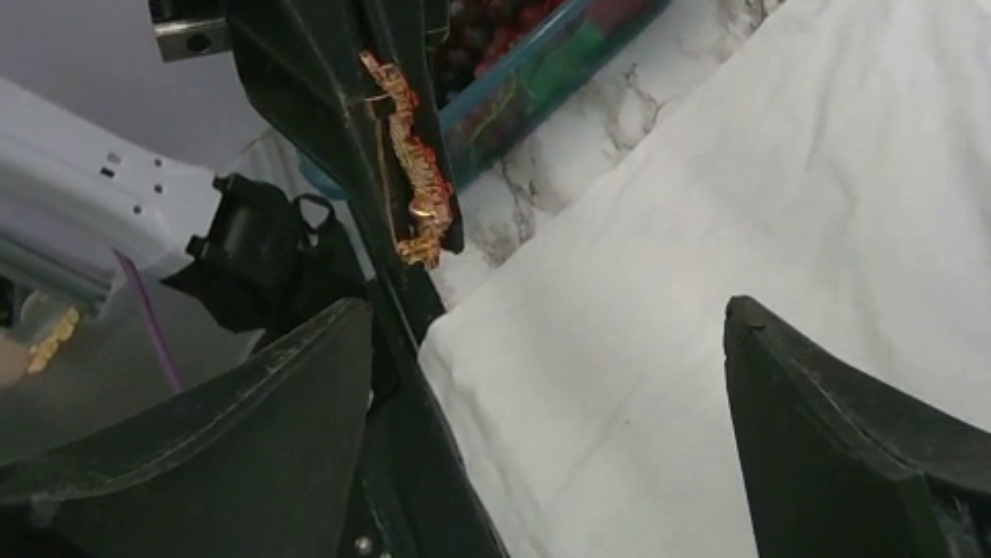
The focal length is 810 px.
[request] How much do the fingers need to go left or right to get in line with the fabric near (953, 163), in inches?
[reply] Estimate: 8.4 in right.
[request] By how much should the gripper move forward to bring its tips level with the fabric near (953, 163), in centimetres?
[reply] 22.0 cm along the approach axis.
